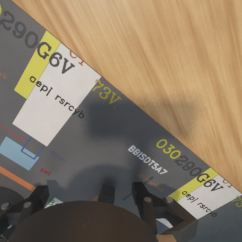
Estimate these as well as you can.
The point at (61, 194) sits 14.5 centimetres from the camera.
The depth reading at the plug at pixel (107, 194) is 13.1 centimetres.
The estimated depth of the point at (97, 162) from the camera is 13.0 centimetres.
